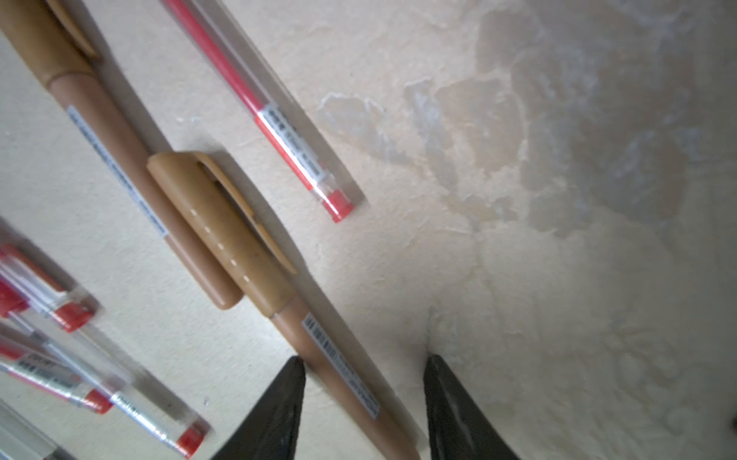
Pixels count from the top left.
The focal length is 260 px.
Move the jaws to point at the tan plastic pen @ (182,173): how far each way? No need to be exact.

left by 54 millimetres and up by 66 millimetres

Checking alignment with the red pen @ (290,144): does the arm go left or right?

left

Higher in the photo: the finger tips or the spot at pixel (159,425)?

the finger tips

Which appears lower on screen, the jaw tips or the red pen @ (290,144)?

the jaw tips

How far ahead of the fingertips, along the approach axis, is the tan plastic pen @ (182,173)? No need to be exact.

16 millimetres

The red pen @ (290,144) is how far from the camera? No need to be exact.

77 millimetres

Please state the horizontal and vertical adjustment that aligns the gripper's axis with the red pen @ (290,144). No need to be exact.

left by 21 millimetres and up by 73 millimetres

